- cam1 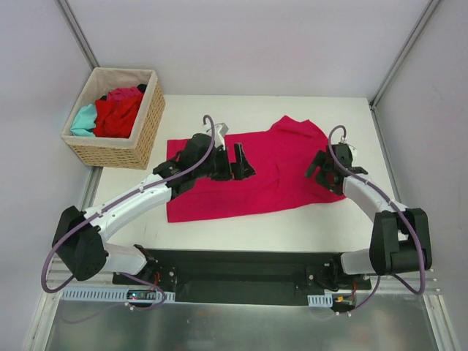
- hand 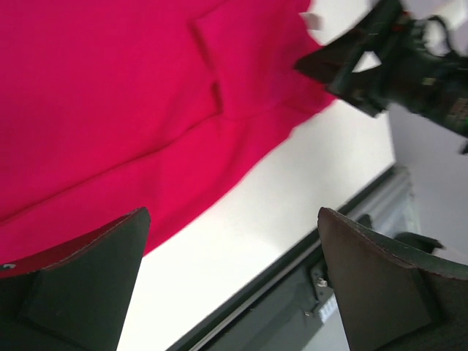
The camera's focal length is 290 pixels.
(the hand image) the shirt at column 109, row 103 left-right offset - 120 mm left
